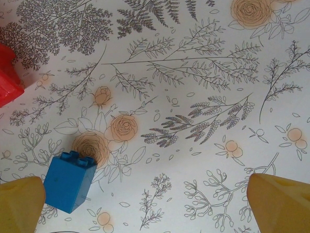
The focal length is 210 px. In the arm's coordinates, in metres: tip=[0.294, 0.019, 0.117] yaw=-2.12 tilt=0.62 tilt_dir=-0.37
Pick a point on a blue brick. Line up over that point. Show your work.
Blue brick: at (70, 181)
Spot straight below the gripper: (159, 163)
Offset right in the image ≈ -0.073 m
Offset up in the image ≈ -0.012 m
Image right, in the arm's axes = (cos(yaw), sin(yaw)) = (cos(-2.12), sin(-2.12)) = (-0.522, -0.853)
Image up, in the arm's axes = (-sin(yaw), cos(yaw)) = (0.853, -0.522)
Move = offset right * image right + offset up * image up = -0.073 * (-0.522, -0.853) + (-0.012) * (0.853, -0.522) = (0.028, 0.069) m
Target = tip + move = (0.294, 0.019) + (0.028, 0.069) = (0.322, 0.088) m
Distance to move = sqrt(0.028^2 + 0.069^2) = 0.074 m
Lined up before the move (within 0.02 m)? 0.074 >= 0.02, so no
